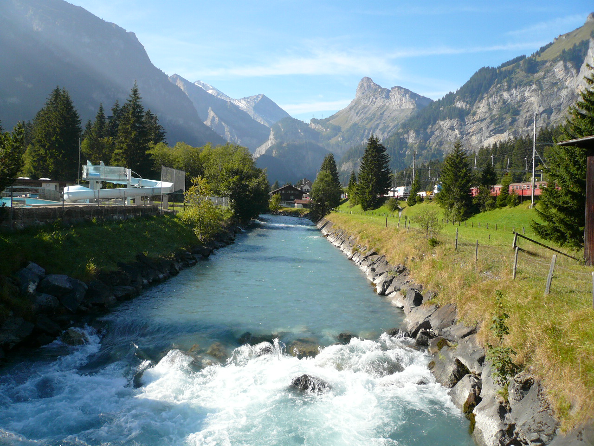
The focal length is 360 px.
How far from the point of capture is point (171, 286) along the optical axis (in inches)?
885

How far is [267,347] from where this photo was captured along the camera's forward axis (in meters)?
13.8

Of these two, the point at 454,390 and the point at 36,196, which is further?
the point at 36,196

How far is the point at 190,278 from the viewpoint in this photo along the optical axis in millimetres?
25047

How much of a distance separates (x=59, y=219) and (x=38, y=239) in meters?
3.52

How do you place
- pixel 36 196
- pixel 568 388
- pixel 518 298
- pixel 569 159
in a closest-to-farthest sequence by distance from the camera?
pixel 568 388 < pixel 518 298 < pixel 569 159 < pixel 36 196

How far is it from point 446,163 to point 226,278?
47.7 m

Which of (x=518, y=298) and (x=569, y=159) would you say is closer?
(x=518, y=298)

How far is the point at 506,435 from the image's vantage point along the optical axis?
27.6ft

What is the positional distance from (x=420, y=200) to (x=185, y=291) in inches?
2487

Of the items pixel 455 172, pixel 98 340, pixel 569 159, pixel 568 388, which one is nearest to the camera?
pixel 568 388

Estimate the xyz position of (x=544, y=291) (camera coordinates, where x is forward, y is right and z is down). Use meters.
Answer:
(12.01, 8.23, 2.30)

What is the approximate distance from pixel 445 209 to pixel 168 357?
51.8 meters

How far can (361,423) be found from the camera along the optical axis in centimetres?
985

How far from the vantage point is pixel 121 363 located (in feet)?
41.2

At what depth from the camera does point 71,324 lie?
50.1 feet

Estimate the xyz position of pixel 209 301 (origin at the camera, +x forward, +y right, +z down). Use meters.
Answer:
(19.52, -4.71, 4.26)

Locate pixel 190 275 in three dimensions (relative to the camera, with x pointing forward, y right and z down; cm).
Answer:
(2573, -760, 376)

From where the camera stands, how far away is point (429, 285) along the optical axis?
60.9ft

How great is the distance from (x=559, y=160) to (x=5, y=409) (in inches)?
1185

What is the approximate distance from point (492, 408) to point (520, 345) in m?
1.97

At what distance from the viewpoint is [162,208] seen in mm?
35906

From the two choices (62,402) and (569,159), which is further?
(569,159)
